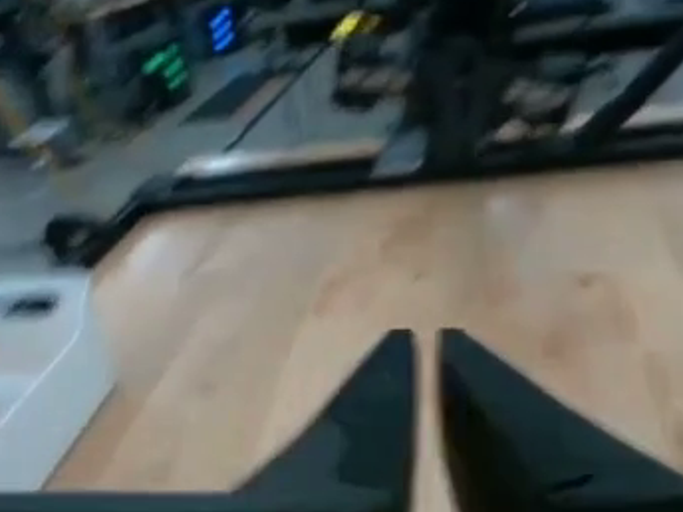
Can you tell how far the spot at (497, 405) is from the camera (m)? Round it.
0.07
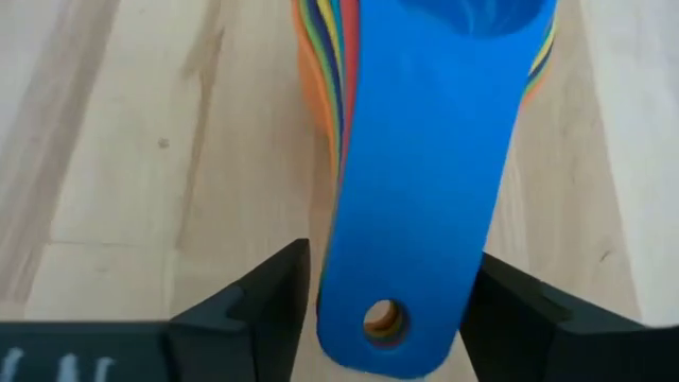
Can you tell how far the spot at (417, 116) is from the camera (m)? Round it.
0.06
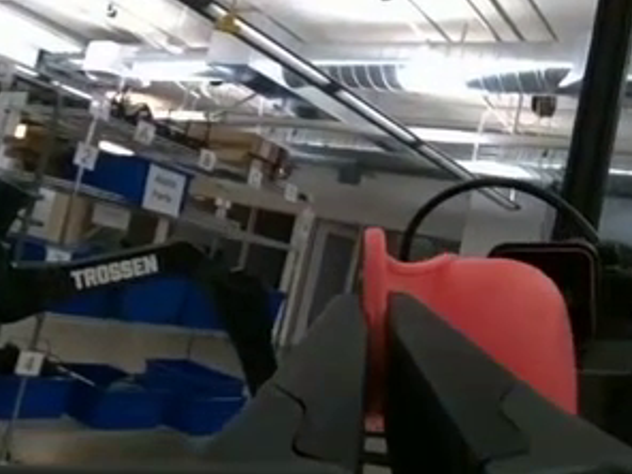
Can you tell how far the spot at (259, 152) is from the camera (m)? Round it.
3.61
